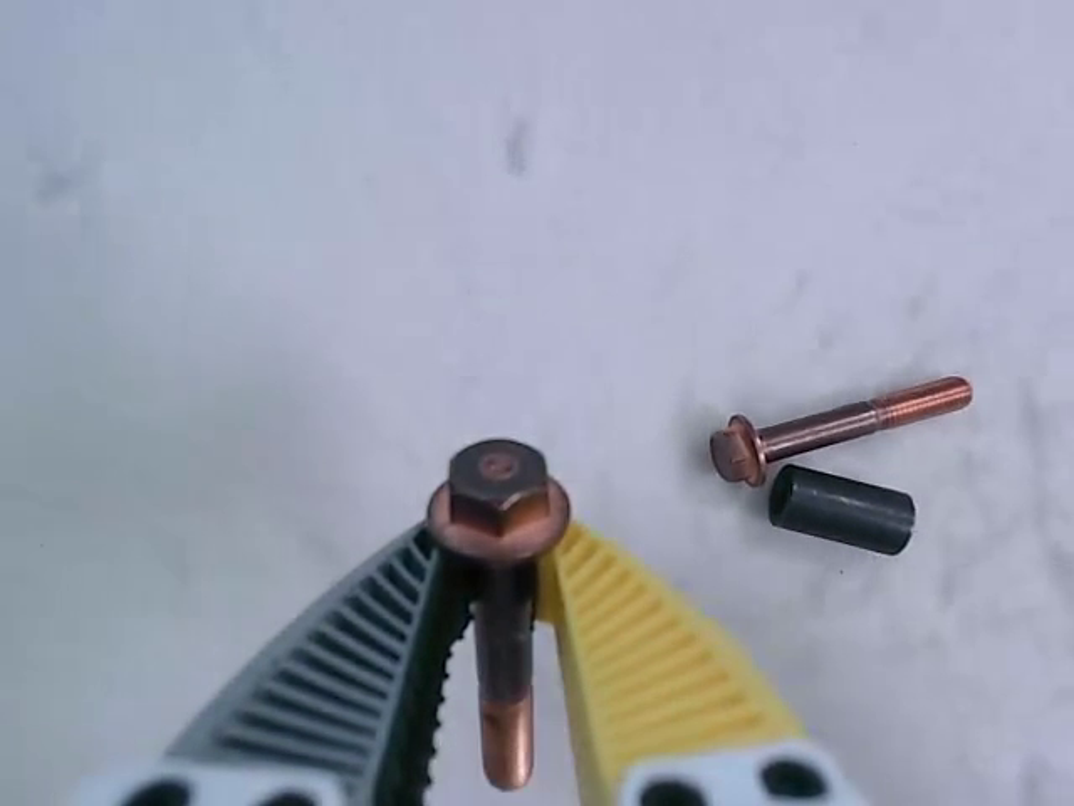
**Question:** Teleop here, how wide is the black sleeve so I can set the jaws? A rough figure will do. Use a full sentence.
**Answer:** To fit around the black sleeve, the fingers should spread 0.02 m.

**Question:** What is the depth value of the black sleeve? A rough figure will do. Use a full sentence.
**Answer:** The black sleeve appears at a camera distance of 0.20 m.

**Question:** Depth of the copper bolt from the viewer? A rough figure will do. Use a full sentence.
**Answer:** The copper bolt sits 0.11 m from the camera.

